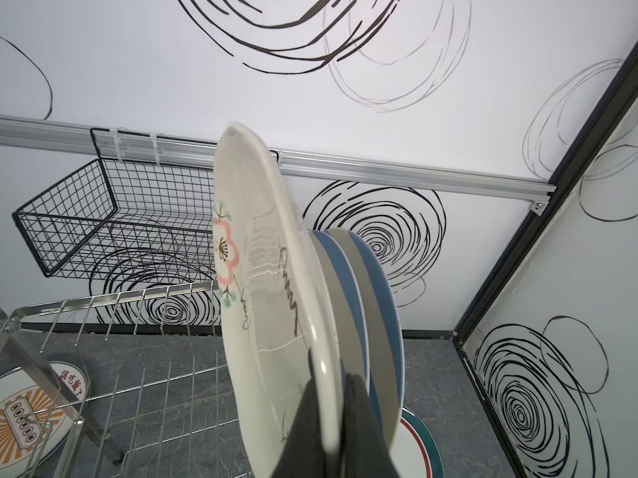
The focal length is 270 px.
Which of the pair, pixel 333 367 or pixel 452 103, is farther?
pixel 452 103

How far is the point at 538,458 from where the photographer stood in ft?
1.668

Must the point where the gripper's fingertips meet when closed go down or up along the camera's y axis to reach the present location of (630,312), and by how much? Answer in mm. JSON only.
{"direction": "down", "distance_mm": 54}

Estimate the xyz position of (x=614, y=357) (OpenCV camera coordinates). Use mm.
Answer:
(467, 175, 397)

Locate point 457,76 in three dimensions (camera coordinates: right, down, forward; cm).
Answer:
(21.0, -23.1, 39.2)

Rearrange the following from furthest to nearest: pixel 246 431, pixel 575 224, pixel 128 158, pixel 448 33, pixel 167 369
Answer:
pixel 167 369
pixel 575 224
pixel 128 158
pixel 448 33
pixel 246 431

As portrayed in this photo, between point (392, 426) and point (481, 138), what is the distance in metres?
0.460

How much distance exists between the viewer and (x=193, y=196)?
0.474 meters

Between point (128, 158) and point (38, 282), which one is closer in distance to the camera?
point (128, 158)

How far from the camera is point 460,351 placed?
68.7 centimetres

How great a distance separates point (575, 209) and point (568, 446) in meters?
0.399

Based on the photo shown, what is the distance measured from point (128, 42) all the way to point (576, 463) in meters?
0.928

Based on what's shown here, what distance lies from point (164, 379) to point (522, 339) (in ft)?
2.496

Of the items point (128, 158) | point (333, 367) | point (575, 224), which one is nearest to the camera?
point (333, 367)

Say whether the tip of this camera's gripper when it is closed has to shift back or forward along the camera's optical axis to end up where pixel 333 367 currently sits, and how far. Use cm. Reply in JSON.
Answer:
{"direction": "back", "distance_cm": 2.2}

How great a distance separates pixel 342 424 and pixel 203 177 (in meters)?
0.446

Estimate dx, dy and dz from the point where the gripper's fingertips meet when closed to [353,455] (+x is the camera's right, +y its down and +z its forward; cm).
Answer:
(0.4, -0.3, -3.3)

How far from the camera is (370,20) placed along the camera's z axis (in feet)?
1.159

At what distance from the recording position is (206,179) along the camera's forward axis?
45.1cm

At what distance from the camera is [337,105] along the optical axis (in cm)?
41.2

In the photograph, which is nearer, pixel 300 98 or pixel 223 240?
pixel 223 240

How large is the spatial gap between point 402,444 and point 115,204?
649 millimetres

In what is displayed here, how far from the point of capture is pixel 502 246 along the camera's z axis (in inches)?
23.06

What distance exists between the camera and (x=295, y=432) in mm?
67

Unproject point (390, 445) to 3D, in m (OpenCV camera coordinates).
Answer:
(0.043, 0.116, 0.158)

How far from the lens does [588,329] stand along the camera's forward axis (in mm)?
435

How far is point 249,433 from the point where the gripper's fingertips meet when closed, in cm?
11.5
